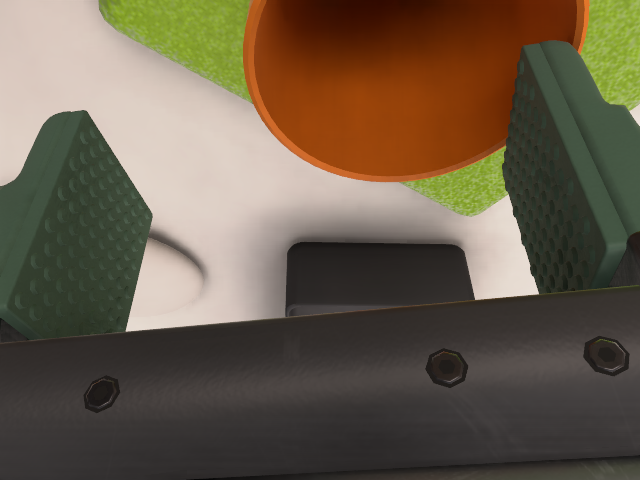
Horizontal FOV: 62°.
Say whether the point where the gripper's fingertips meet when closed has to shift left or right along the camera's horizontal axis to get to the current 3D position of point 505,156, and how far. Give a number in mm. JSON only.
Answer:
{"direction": "right", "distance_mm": 48}

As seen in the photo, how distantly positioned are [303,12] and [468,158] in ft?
0.231

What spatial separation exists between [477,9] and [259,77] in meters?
0.074

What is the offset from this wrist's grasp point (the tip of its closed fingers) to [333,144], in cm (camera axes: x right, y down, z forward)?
(0.6, -0.1, 1.0)

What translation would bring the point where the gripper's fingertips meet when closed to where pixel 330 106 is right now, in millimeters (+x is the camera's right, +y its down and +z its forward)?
(6, -13, 18)

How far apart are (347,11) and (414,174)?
73 mm

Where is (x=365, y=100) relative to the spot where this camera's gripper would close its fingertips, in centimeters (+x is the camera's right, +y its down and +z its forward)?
(1.6, -1.7, 2.4)

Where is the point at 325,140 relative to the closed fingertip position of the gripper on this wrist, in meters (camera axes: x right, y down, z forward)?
(0.004, -0.002, 0.009)

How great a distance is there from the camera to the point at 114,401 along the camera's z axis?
2.63 inches

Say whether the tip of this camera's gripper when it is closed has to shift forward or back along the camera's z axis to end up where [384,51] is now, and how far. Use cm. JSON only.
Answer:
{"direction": "forward", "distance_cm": 3.7}

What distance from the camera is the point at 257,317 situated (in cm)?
43.3

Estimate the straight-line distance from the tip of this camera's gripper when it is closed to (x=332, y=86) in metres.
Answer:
0.031

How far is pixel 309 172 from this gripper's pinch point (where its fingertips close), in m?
0.174

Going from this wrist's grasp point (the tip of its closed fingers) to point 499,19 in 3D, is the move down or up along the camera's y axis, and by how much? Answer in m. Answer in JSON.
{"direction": "up", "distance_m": 0.035}

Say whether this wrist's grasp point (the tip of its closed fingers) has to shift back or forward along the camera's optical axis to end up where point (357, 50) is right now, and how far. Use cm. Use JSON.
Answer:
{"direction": "forward", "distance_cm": 3.7}

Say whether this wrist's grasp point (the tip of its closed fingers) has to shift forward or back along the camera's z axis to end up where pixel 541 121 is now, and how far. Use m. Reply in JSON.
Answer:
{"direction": "back", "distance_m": 0.031}

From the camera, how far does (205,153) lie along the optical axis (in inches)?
11.41

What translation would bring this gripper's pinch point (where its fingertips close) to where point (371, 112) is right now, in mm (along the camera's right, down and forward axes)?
(17, -13, 22)

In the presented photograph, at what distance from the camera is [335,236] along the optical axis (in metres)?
0.350

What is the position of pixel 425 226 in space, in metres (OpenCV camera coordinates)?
(0.068, -0.009, 0.342)
